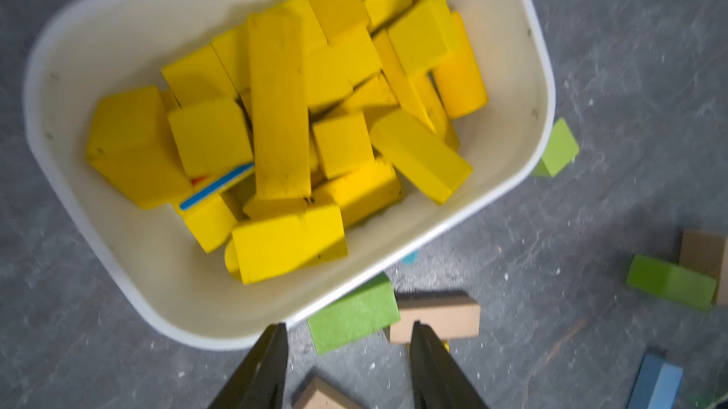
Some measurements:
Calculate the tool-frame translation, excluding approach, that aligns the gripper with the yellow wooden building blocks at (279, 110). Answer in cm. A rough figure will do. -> 4 cm to the left, 5 cm up
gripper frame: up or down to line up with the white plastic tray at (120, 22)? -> up
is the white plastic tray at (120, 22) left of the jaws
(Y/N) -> Y
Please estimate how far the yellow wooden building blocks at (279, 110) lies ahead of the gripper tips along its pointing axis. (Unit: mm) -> 91 mm
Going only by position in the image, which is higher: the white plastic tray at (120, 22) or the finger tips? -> the white plastic tray at (120, 22)
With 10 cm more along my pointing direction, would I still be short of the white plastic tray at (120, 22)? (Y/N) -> N
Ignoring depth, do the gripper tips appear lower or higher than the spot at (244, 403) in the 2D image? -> higher
